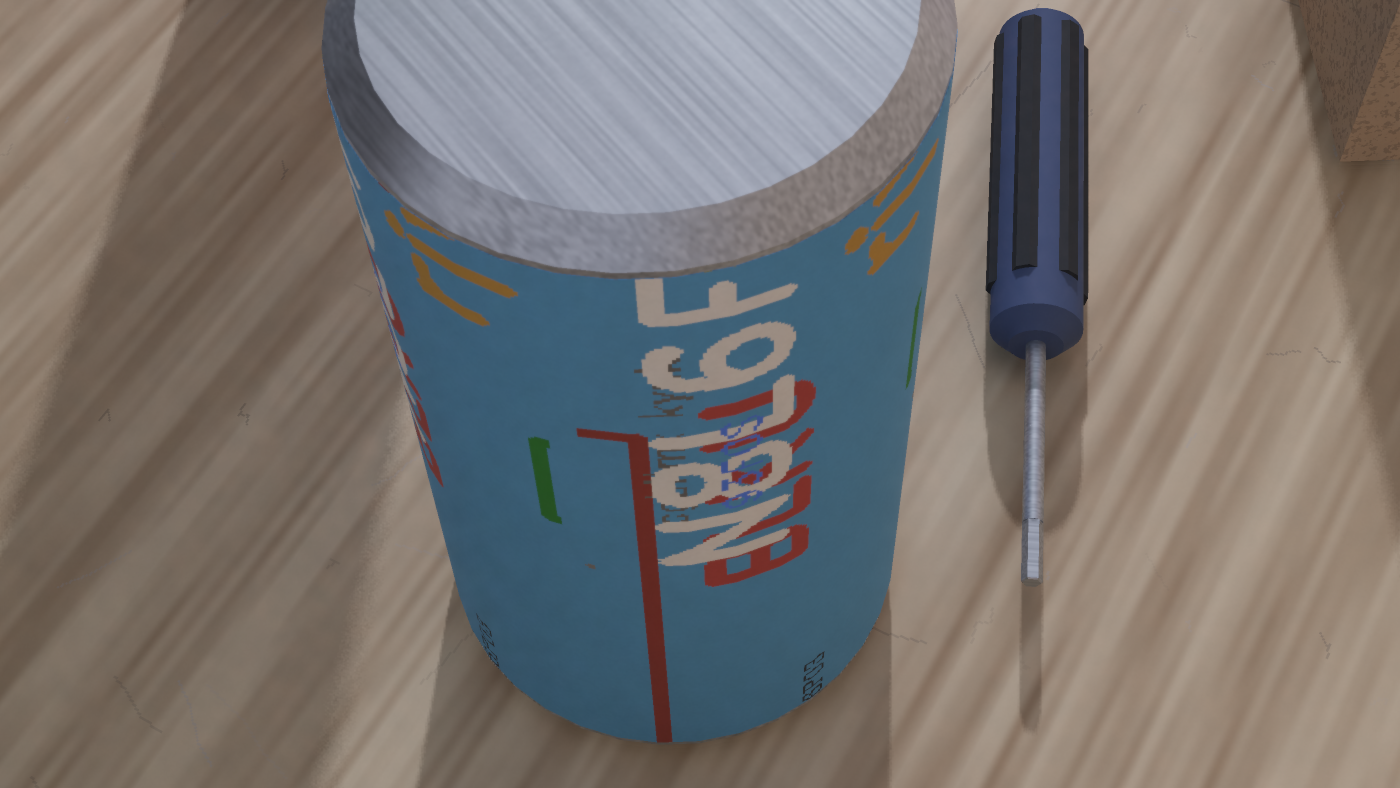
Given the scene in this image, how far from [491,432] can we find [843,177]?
55mm

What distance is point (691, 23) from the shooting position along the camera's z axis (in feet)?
0.680

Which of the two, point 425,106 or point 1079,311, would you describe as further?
point 1079,311

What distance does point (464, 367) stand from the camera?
8.70 inches

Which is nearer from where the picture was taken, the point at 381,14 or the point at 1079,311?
the point at 381,14

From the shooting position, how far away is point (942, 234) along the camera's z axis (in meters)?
0.344

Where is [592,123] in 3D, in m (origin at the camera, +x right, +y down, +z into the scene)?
(-0.011, -0.026, 0.200)

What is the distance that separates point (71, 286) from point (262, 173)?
0.038 m

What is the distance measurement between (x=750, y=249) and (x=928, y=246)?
4.0 cm

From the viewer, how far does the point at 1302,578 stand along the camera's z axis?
308mm

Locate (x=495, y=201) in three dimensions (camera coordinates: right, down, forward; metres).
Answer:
(-0.020, -0.018, 0.196)

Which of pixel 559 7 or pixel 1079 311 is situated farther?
pixel 1079 311

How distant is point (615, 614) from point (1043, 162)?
119 millimetres

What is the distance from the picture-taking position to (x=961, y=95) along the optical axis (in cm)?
36.1

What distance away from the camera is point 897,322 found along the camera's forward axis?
22.9cm

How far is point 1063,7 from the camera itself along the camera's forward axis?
0.371m

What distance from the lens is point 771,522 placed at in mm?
243
